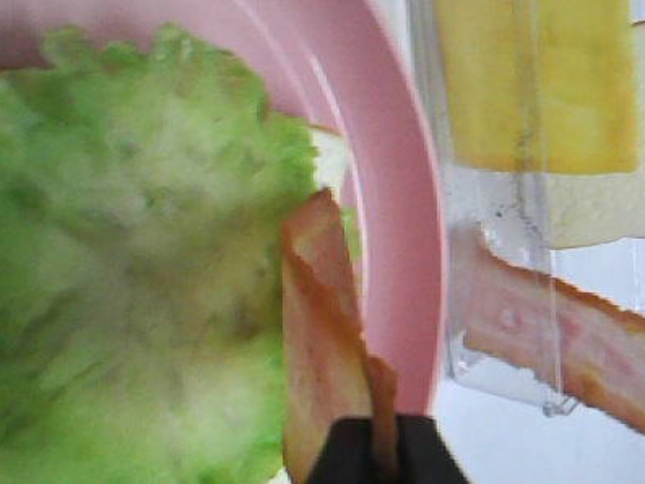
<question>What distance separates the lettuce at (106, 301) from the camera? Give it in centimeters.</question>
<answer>16.4 centimeters</answer>
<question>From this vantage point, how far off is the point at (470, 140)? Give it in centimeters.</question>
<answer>30.8 centimeters</answer>
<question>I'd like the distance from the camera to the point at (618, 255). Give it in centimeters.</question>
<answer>41.0 centimeters</answer>
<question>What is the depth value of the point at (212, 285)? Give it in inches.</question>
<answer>7.3 inches</answer>
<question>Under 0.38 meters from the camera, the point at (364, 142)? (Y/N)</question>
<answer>Y</answer>
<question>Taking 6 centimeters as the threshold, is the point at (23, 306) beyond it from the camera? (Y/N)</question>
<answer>Y</answer>
